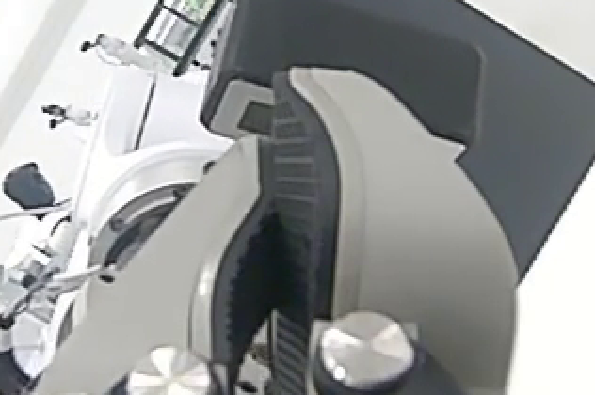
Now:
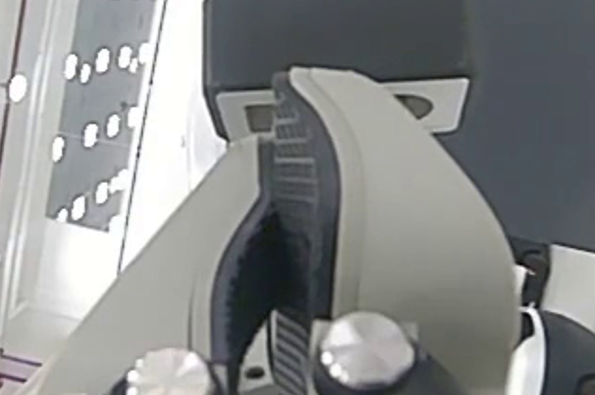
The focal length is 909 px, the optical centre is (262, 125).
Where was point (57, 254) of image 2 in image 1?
out of view
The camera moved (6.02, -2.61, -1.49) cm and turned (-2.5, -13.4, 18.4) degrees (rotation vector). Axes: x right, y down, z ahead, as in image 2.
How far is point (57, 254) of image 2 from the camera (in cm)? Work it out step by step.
In image 1: out of view, so can't triangulate
Estimated depth: about 681.7 cm
